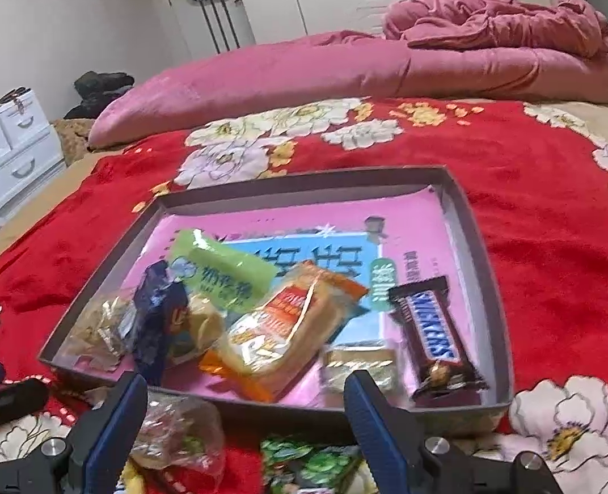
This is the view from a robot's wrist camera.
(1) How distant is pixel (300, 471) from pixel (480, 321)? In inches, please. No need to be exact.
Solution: Somewhere around 5in.
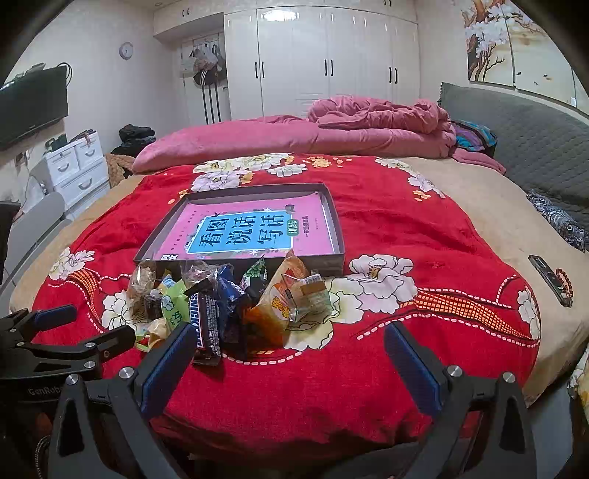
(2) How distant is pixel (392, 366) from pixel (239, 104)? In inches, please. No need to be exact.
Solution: Somewhere around 115in.
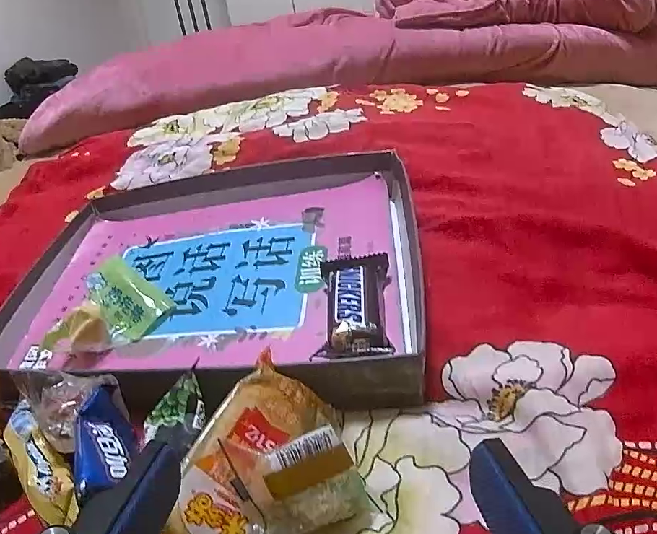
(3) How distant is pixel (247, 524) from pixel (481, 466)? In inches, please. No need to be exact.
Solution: Somewhere around 4in.
